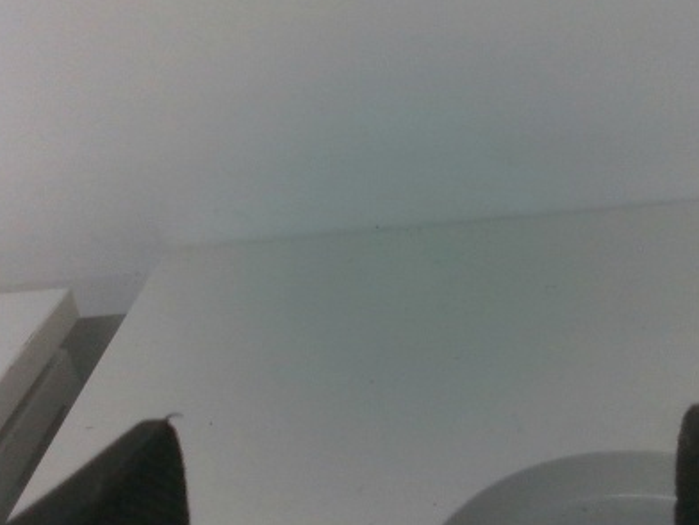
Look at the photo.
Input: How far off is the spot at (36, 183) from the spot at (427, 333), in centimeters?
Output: About 34.7 centimeters.
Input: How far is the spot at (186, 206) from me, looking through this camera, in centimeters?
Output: About 65.9 centimeters.
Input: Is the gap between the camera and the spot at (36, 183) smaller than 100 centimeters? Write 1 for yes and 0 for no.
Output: 1
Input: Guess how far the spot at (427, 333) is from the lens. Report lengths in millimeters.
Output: About 509 millimeters.
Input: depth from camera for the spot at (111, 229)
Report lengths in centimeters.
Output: About 67.3 centimeters.
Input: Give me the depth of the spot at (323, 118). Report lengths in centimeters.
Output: About 61.6 centimeters.
